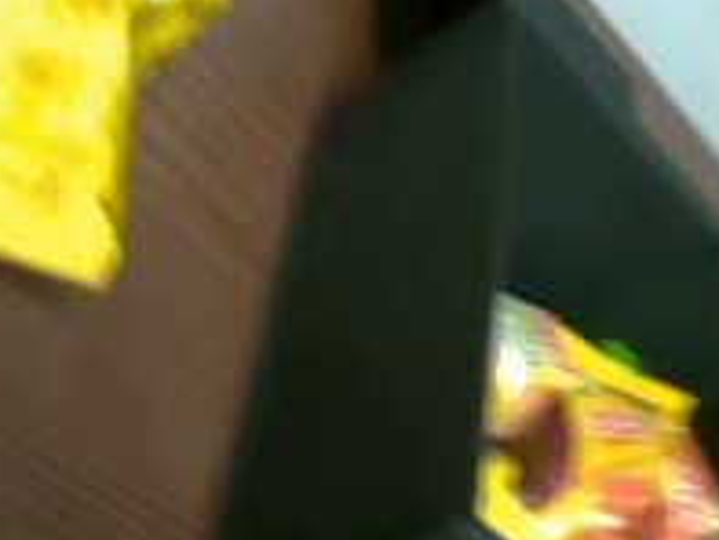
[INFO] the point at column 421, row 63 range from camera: 36.9 cm
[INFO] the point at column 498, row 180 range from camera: 29.5 cm
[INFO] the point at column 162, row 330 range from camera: 30.4 cm
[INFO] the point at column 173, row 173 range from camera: 33.1 cm
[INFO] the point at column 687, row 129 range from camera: 69.5 cm
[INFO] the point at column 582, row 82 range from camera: 36.8 cm
